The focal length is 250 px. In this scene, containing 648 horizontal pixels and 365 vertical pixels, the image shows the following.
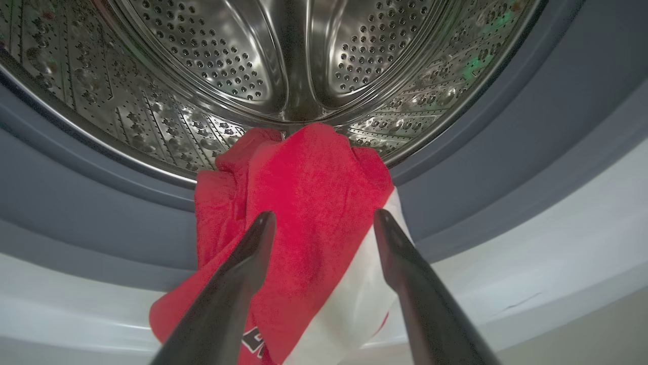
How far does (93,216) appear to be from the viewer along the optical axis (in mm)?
139

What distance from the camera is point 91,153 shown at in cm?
15.5

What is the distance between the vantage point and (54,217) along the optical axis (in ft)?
0.401

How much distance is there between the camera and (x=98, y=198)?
146mm

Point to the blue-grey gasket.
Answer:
(102, 213)

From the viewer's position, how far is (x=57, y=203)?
0.126 meters
